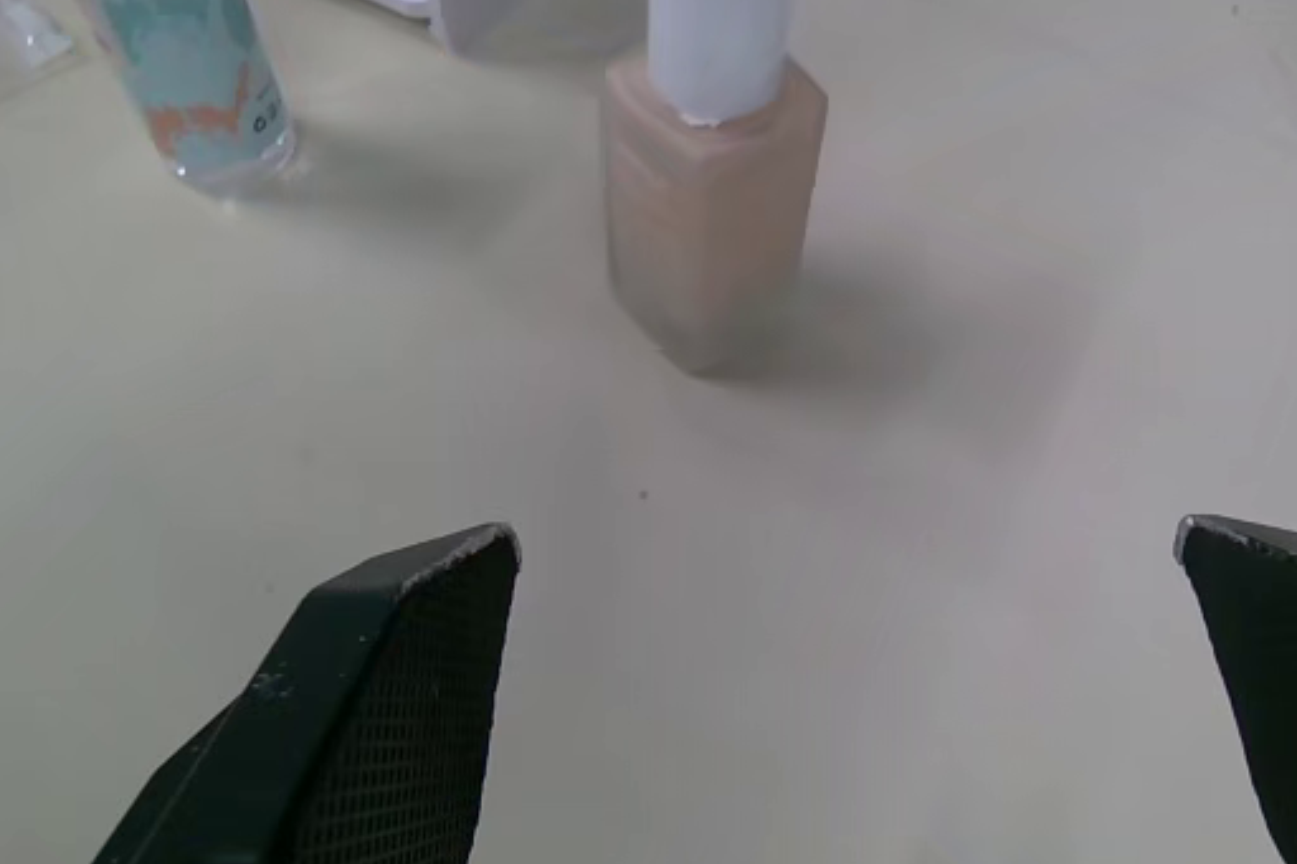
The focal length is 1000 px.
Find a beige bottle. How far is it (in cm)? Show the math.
Location: (710, 117)
Opposite edges: (604, 119), (824, 119)
Span in pixels = 824 - 604 = 220 px
Actual span ≈ 4.1 cm
Depth = focal length * actual span / span in pixels = 1000 * 4.1 / 220 = 18.6 cm
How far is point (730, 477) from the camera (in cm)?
21.2
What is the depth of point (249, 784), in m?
0.058
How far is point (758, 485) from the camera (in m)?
0.212
